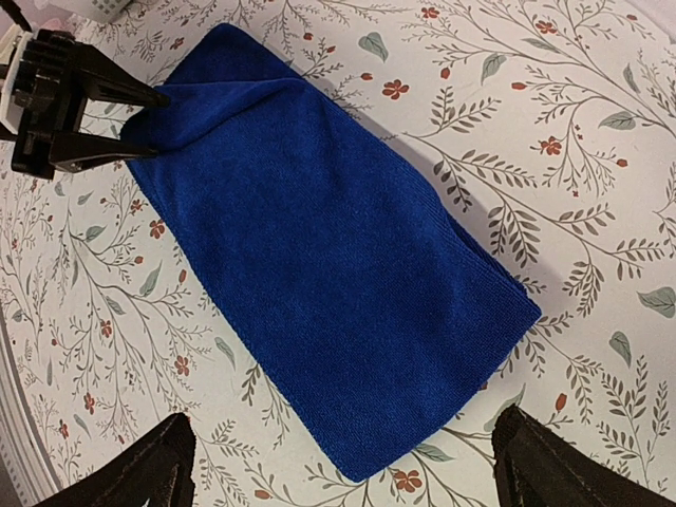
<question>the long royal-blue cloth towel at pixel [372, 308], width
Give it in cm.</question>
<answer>13.9 cm.</answer>
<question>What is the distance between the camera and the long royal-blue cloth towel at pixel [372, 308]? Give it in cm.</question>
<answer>18.9 cm.</answer>
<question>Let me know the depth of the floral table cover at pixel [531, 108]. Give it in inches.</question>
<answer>7.7 in.</answer>
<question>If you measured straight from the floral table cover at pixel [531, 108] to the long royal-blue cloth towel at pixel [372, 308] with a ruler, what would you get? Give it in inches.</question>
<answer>6.4 in.</answer>
